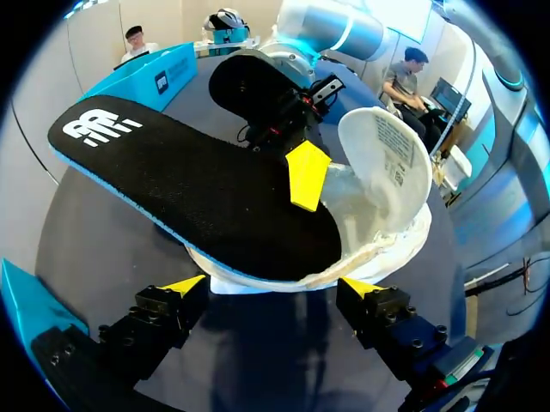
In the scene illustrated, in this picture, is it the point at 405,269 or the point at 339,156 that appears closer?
the point at 405,269

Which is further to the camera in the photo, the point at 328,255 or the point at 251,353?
the point at 251,353

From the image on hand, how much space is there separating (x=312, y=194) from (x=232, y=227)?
5.3 cm

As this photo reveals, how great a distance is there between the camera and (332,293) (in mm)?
181

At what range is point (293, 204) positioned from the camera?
114mm

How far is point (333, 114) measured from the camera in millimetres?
360

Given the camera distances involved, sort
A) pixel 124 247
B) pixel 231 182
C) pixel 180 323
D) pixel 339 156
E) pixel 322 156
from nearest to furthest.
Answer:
pixel 180 323
pixel 231 182
pixel 322 156
pixel 124 247
pixel 339 156

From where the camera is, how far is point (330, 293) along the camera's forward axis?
0.592 ft

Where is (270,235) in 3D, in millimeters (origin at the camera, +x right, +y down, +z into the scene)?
(-2, 13, 95)

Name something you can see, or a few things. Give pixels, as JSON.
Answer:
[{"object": "tongue", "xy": [387, 164]}]

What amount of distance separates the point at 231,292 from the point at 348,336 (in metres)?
0.140

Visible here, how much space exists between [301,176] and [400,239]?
13.2 centimetres

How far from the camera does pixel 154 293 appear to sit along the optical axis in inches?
2.60

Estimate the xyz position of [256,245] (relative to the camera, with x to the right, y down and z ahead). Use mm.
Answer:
(-8, 17, 88)

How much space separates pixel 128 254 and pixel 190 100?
1.255ft

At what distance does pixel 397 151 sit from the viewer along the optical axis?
8.6 centimetres

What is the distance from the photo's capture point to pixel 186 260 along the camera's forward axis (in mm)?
187

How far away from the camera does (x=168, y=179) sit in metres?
0.073
